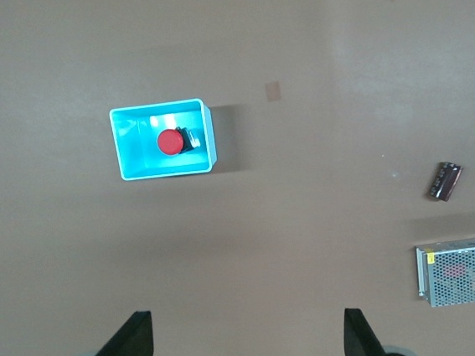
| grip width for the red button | 4 centimeters |
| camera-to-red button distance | 48 centimeters |
